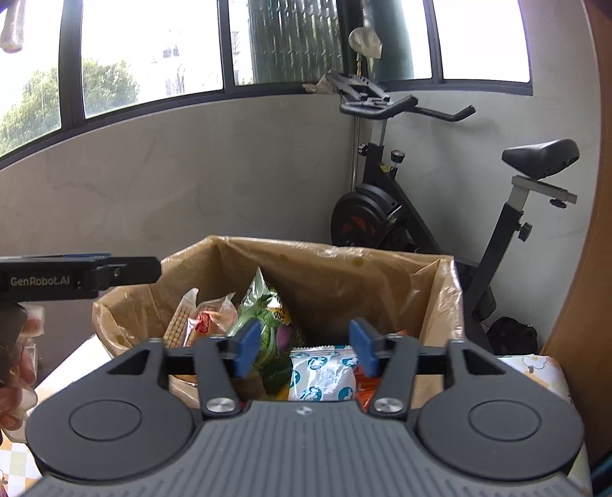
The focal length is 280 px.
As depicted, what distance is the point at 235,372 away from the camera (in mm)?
88

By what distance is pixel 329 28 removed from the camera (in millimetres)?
1336

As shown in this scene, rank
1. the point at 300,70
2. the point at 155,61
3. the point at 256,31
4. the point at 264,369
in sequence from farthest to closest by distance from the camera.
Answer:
1. the point at 300,70
2. the point at 256,31
3. the point at 155,61
4. the point at 264,369

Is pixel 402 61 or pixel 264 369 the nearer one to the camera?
pixel 264 369

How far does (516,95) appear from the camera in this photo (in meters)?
0.681

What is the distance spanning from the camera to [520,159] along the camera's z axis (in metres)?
0.559

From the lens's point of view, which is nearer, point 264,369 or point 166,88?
point 264,369

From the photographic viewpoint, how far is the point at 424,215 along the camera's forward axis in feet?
4.162

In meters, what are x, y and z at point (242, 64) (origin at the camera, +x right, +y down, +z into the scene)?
(-0.304, -0.949, 1.192)

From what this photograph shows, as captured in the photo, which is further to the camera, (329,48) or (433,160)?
(329,48)

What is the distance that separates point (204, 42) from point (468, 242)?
1521 mm

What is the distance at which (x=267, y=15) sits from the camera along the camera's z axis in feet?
3.731

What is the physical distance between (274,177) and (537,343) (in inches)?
54.54

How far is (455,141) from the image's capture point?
992 mm

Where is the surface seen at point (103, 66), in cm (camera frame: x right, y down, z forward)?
(-89.2, -83.2, 83.0)

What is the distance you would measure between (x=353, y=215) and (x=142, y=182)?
2.780 feet

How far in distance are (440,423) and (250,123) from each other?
1.260m

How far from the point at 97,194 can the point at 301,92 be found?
1082mm

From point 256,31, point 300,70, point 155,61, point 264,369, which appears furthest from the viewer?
point 300,70

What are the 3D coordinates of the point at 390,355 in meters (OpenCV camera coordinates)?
(0.029, 0.034, 0.088)

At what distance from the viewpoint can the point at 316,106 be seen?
125.5 centimetres

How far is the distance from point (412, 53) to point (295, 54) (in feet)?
2.108

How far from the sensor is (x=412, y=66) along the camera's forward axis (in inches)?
47.34
